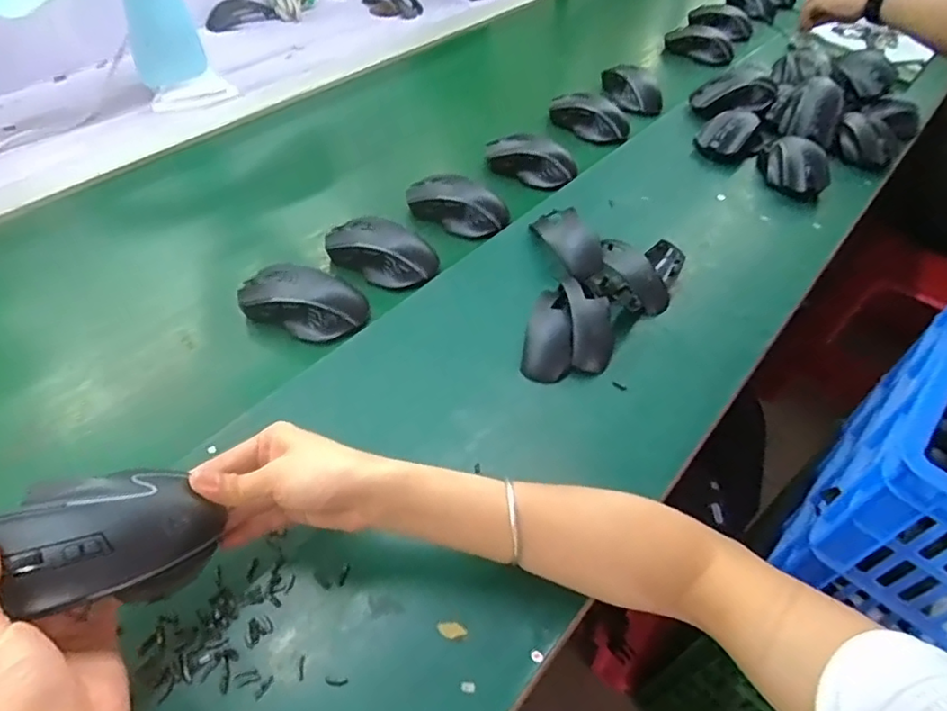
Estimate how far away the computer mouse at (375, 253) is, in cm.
60.6
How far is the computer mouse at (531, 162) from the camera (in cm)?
74.2
